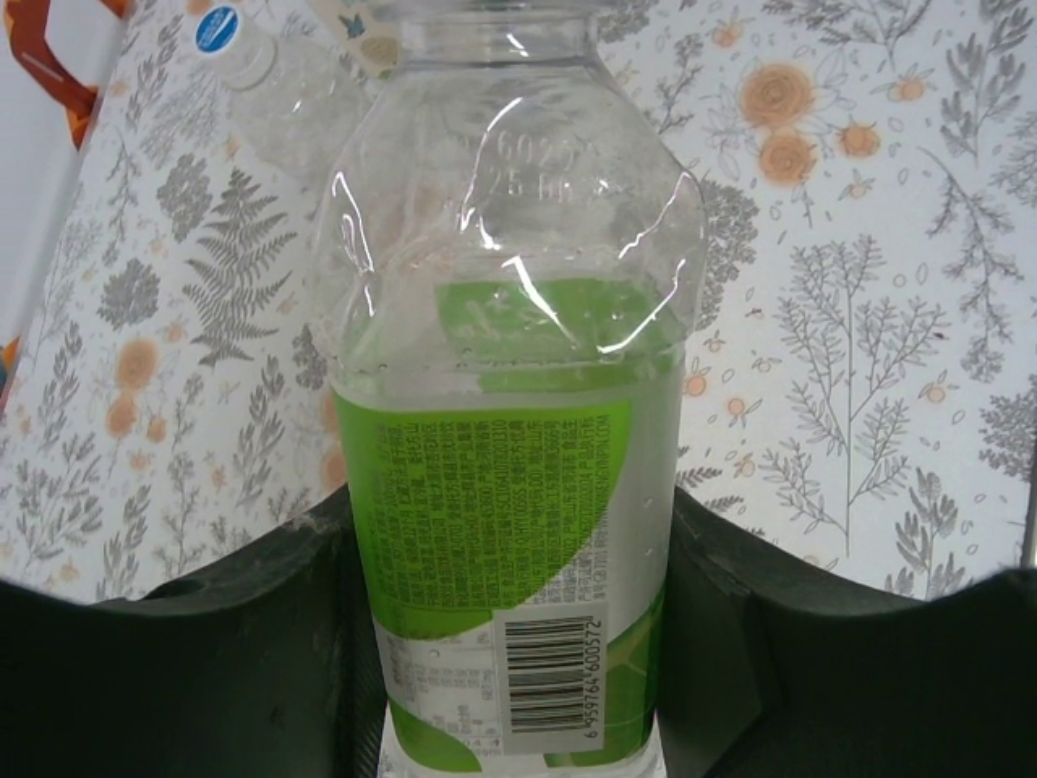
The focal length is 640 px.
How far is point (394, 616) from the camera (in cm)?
9.6
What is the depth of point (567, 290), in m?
0.077
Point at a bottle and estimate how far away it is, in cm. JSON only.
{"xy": [506, 279], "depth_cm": 7.7}
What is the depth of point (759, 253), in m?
0.358
